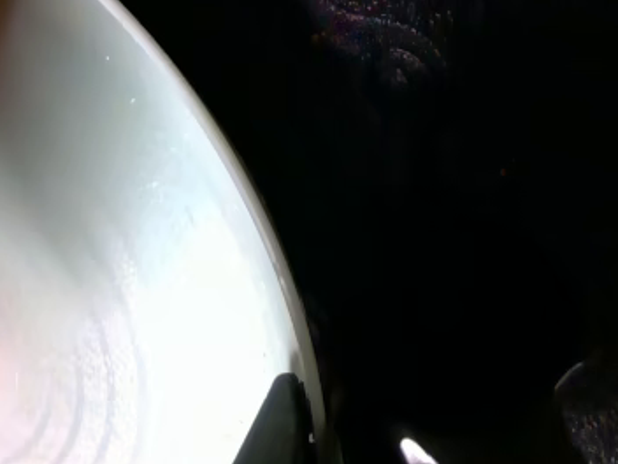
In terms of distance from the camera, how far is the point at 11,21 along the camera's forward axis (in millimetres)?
88

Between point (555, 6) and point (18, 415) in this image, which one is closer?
point (555, 6)

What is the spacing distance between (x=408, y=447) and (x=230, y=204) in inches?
1.98

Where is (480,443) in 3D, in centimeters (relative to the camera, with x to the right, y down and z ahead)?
(2.8, 3.5, 9.6)

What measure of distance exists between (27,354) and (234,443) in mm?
43

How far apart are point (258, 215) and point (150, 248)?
0.020 meters

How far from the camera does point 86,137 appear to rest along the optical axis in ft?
0.304

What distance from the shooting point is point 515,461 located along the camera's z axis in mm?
96

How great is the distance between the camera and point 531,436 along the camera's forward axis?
0.094 metres

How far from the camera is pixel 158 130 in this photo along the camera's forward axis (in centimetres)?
8.9

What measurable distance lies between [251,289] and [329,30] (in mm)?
42

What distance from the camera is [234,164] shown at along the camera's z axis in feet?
0.291

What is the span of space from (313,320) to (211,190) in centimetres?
2.7

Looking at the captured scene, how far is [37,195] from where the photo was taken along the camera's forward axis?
98 mm

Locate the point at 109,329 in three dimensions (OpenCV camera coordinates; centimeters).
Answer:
(-3.6, 1.7, 10.2)

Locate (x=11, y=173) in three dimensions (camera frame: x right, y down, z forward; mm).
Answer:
(-52, -10, 97)

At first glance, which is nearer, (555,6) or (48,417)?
(555,6)

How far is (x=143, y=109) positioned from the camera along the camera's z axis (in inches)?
3.50

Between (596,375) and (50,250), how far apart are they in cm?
9.3

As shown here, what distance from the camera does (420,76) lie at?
0.269 ft
